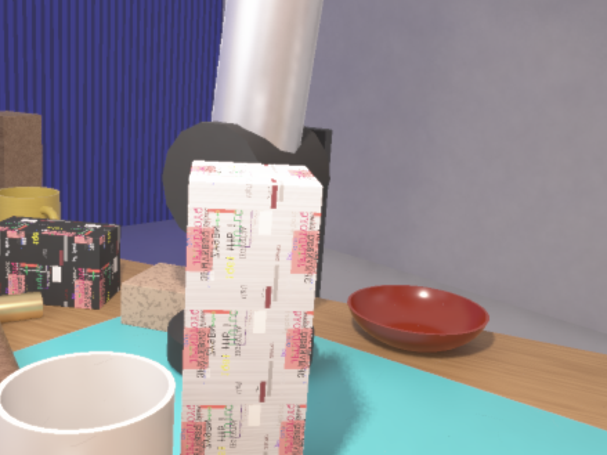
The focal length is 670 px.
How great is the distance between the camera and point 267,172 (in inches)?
15.53

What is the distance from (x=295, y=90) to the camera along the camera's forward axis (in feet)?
1.773

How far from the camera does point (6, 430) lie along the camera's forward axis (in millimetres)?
321

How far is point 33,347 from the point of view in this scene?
620 millimetres

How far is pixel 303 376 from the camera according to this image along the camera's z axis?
38.9cm

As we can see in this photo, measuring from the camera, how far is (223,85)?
54.2 centimetres

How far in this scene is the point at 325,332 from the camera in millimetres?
701

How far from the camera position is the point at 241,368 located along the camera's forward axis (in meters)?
0.383

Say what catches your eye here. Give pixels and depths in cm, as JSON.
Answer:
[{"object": "bowl", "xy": [416, 317], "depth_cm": 74.2}]
